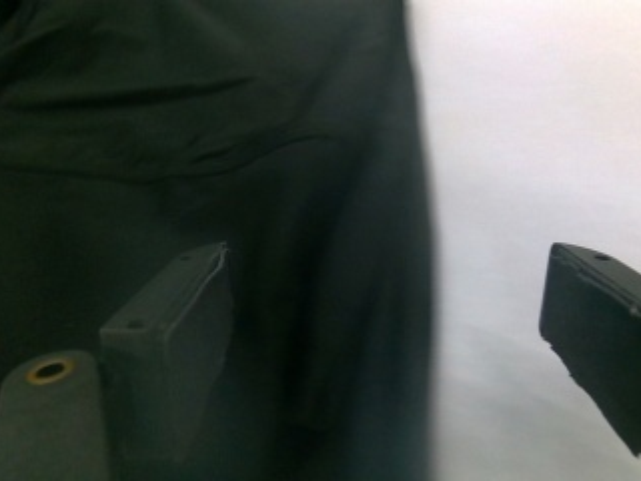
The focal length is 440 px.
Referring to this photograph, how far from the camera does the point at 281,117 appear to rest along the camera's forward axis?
0.18 m

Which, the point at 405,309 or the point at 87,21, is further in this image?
the point at 87,21

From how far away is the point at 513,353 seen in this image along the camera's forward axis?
0.399ft

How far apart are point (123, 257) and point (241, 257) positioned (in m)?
0.04

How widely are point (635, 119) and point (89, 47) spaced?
0.25 m

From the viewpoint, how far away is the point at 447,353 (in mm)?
111

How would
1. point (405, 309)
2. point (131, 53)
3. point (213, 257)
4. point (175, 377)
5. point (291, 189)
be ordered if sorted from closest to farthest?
point (175, 377), point (213, 257), point (405, 309), point (291, 189), point (131, 53)

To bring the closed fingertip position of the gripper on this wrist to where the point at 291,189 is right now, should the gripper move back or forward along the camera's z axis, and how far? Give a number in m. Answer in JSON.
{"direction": "forward", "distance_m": 0.048}

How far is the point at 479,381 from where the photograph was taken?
0.393ft

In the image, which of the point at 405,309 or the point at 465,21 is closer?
the point at 405,309

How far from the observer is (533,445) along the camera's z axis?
108 mm

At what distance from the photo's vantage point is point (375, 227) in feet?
0.46

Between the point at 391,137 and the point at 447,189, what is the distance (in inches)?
1.17

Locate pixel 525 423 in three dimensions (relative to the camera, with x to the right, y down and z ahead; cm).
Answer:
(5.4, 4.8, 11.1)

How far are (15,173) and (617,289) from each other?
217mm

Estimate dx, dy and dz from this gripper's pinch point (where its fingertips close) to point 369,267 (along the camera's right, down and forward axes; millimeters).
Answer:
(-1, 2, 20)

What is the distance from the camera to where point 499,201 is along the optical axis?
0.15 m

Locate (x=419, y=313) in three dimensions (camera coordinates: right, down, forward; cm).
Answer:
(2.7, 2.0, 11.8)

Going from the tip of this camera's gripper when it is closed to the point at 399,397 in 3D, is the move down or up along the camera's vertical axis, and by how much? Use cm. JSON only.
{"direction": "down", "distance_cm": 3.2}

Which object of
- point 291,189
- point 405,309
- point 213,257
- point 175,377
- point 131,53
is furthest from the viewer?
point 131,53

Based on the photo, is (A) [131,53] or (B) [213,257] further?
(A) [131,53]

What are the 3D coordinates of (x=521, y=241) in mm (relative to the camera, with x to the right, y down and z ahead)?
(67, 0, 140)

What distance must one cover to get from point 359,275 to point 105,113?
0.464ft

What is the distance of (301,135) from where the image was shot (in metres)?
0.17

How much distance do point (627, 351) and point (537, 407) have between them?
5.1 cm

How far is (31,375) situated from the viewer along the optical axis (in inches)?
2.47

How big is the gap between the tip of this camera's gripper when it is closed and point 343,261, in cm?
2.7
